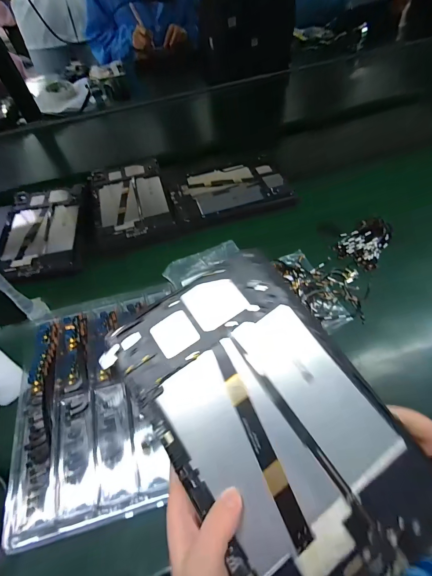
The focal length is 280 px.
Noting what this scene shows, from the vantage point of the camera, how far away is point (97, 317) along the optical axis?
1.368ft

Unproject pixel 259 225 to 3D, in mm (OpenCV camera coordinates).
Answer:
(82, -116, 517)

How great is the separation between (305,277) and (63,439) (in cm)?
40.1

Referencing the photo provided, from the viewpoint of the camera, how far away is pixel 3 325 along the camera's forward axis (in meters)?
0.436

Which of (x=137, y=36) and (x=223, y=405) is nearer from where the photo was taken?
(x=223, y=405)

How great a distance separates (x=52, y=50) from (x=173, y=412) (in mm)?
2080

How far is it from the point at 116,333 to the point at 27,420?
217 millimetres

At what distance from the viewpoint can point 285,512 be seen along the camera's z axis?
7.22 inches

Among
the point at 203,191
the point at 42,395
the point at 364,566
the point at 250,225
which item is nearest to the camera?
the point at 364,566

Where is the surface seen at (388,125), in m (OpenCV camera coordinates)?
(0.749, -0.705, 1.201)

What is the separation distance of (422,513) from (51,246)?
59.6cm

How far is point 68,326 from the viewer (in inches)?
15.96

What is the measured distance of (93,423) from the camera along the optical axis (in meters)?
0.333

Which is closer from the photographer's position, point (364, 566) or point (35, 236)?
point (364, 566)

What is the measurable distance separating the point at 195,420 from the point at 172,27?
1367 millimetres

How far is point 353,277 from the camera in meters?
0.447

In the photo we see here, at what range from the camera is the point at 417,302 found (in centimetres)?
41.4

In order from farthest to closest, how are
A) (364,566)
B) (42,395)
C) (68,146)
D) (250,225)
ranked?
(68,146) > (250,225) > (42,395) > (364,566)

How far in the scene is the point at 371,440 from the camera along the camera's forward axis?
19.6cm

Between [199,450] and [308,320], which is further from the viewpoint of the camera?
[308,320]

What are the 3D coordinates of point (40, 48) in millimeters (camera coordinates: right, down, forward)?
(-934, -1276, 1471)

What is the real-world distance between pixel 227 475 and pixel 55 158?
1.004 meters

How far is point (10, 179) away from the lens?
1.269 meters
